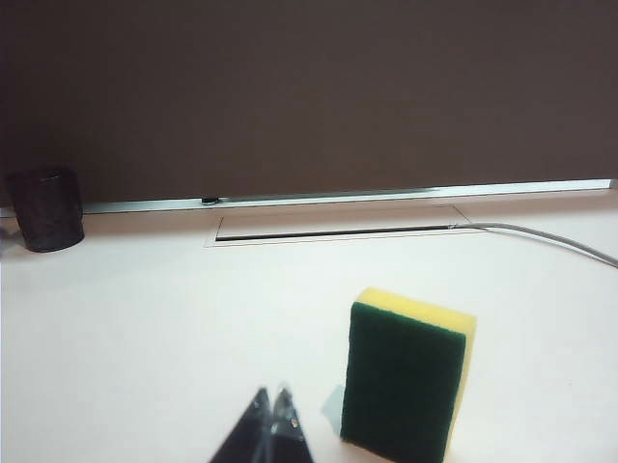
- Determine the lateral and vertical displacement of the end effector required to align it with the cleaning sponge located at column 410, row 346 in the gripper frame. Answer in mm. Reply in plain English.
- The gripper should go 64 millimeters right and 109 millimeters down.
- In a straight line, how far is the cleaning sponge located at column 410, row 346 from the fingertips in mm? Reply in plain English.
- Distance is 184 millimeters.
